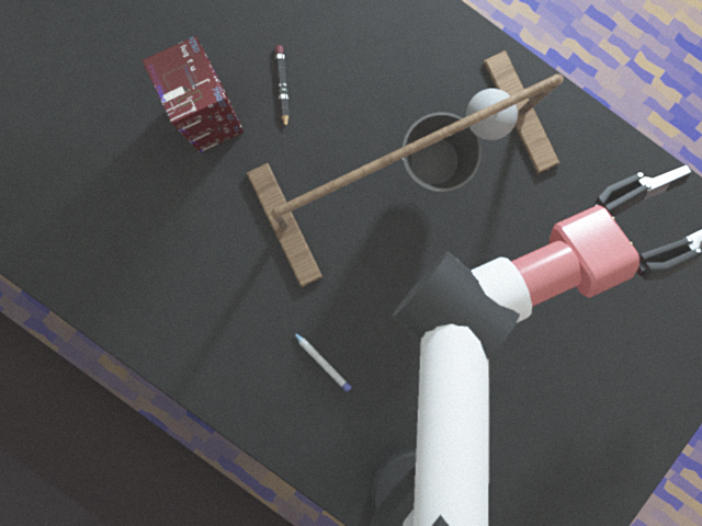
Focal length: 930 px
I'd like the distance from the camera to the pencil @ x=282, y=83. Use centimeters. Roughly is fine.

118

How far away does the ball @ x=496, y=121 sit from the point where this was shot? Use centimeters. Roughly is fine.

101

What distance is the pen @ x=323, y=363 from the camera at? Use centimeters. Roughly is fine.

117

From this vantage point, how far off is the box @ x=193, y=94? Use centimeters. Roughly is fine.

97

